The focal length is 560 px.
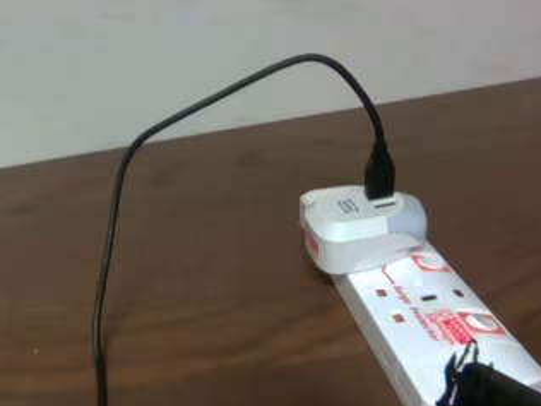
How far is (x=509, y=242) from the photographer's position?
42.2cm

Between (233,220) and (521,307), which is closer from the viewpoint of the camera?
(521,307)

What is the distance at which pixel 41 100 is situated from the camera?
556mm

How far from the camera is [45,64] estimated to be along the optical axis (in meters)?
0.541

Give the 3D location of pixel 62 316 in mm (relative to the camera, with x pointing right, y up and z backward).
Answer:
(-142, -78, -360)

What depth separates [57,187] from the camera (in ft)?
1.730

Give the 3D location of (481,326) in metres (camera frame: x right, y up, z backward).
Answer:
(0.108, -0.065, -0.315)

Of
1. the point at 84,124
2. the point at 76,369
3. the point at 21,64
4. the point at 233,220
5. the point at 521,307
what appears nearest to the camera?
the point at 76,369

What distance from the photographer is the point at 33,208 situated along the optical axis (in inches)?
19.36

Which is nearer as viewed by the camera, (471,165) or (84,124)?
(471,165)

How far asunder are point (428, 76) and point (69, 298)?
0.459m

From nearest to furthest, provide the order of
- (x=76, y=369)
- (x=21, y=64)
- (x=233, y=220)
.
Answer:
(x=76, y=369) < (x=233, y=220) < (x=21, y=64)

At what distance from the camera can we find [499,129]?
576 millimetres

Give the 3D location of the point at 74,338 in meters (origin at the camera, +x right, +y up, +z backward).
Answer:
(-0.127, -0.088, -0.342)

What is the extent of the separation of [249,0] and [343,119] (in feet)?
0.516

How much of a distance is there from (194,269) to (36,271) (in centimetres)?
12.4

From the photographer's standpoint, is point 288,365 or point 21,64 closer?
point 288,365

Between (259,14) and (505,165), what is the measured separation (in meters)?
0.266

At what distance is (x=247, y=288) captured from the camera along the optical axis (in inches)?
15.01

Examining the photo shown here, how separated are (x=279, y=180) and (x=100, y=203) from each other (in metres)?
0.164

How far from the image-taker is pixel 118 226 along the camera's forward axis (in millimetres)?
455

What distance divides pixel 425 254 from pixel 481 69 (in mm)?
361

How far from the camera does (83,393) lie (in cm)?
30.3
